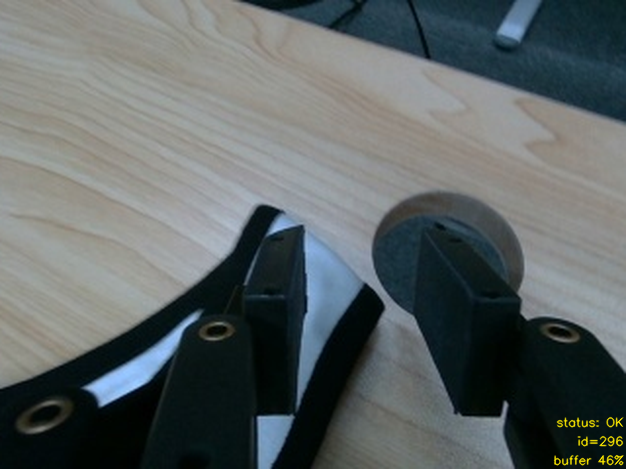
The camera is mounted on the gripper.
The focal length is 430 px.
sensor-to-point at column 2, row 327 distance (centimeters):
14.1
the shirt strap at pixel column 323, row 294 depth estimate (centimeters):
11.7
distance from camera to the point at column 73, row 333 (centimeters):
13.8
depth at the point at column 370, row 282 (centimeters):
13.5
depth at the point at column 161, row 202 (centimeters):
16.0
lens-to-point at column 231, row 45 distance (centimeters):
20.0
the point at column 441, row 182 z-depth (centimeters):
15.7
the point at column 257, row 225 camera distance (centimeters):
15.3
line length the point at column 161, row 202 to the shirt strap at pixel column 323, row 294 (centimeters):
7.9
